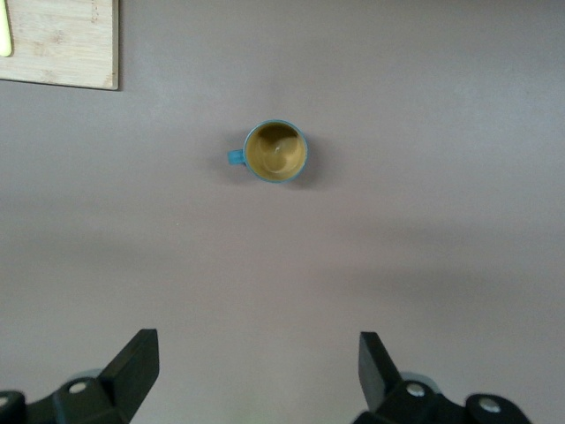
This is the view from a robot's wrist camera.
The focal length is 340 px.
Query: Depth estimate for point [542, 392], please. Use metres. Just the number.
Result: 0.595
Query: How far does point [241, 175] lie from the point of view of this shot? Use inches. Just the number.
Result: 21.4
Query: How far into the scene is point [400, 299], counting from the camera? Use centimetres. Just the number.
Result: 57.3
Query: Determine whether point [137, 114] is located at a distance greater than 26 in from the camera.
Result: no
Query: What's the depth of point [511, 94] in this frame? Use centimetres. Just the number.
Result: 50.3
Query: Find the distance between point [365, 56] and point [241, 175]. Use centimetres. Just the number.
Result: 25.7
